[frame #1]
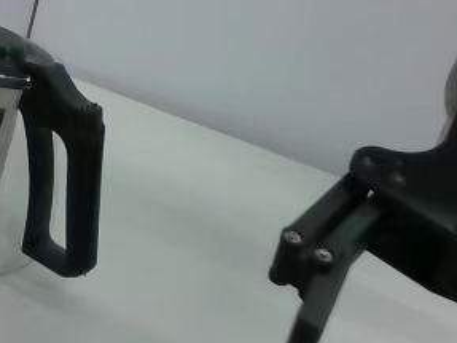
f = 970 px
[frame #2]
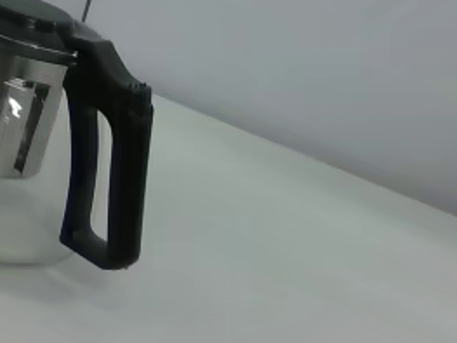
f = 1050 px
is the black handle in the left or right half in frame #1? left
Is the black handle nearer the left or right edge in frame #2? left
